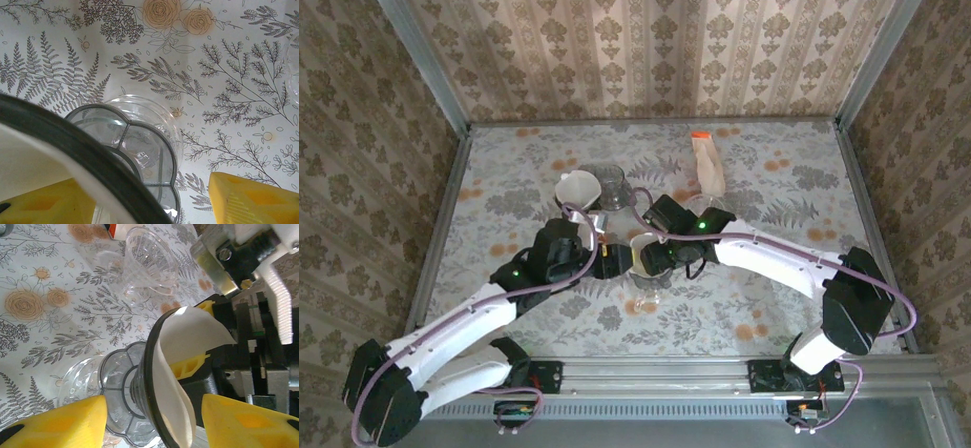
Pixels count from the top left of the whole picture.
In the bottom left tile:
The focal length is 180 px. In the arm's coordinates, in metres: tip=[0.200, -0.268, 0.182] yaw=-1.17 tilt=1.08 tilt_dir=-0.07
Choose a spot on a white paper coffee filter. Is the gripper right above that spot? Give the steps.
White paper coffee filter: pixel (198, 331)
Going straight down, the gripper lands at: (154, 402)
Error right in the picture ≈ 0.048 m
Error up in the picture ≈ 0.057 m
Picture right, in the arm's axes = (cos(yaw), sin(yaw)) = (cos(-1.17), sin(-1.17)) = (0.390, -0.921)
Picture up, in the arm's axes = (-sin(yaw), cos(yaw)) = (0.921, 0.390)
Move = error right × picture right + error up × picture up = 0.048 × (0.390, -0.921) + 0.057 × (0.921, 0.390) = (0.071, -0.022) m
Target = tip + move = (0.200, -0.268) + (0.071, -0.022) = (0.271, -0.290) m
Length of the move = √(0.071² + (-0.022)²) = 0.074 m
Lined up (within 0.02 m)? 0.074 ≥ 0.02, so no
